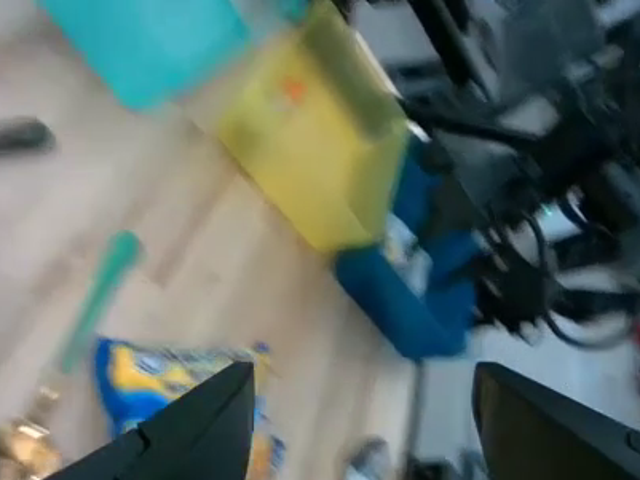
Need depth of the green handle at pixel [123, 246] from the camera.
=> 35.3 cm
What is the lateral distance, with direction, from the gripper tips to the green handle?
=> 14.7 cm to the left
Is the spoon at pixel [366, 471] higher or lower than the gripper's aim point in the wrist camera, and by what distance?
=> 25.3 cm down
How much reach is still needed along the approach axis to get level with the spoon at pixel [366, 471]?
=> 28.3 cm
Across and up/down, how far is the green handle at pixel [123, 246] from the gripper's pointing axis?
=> 14.7 cm to the left, 3.6 cm down
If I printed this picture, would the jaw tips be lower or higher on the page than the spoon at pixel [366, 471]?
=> higher
